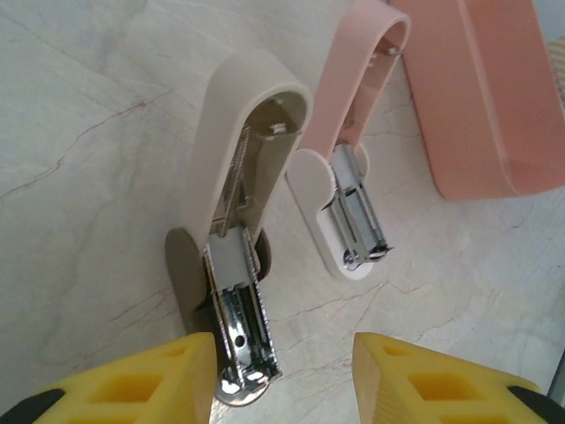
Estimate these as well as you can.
> How much distance lies between the spot at pixel (332,372) and the beige stapler at (241,178), point to point? Report lengths in millimeters. Reply in plain English.
The estimated distance from the beige stapler at (241,178) to the spot at pixel (332,372) is 103 millimeters.
> Between the spot at pixel (285,144) and the spot at pixel (154,96), how far is it? Report lengths in millimeters. Reply in plain English.
The distance separating the spot at pixel (154,96) and the spot at pixel (285,144) is roughly 69 millimeters.
> In this picture, how far from the camera is the beige stapler at (241,178)? Report lengths in millimeters. Reply in plain English.
In this image, the depth of the beige stapler at (241,178) is roughly 104 millimeters.
> How far do you reckon the spot at pixel (131,241) is from the spot at pixel (51,223)? Report lengths in millimeters. Reply in plain English.
The spot at pixel (131,241) and the spot at pixel (51,223) are 24 millimeters apart.
> Between the spot at pixel (441,9) and the spot at pixel (550,232), how far is it? Report lengths in millimeters. Reply in plain English.
distance from the spot at pixel (550,232) to the spot at pixel (441,9) is roughly 247 millimeters
> Along the viewing direction, how far away is the spot at pixel (441,9)? Report lengths in millimeters. Reply in plain English.
The distance from the camera to the spot at pixel (441,9) is 204 millimeters.
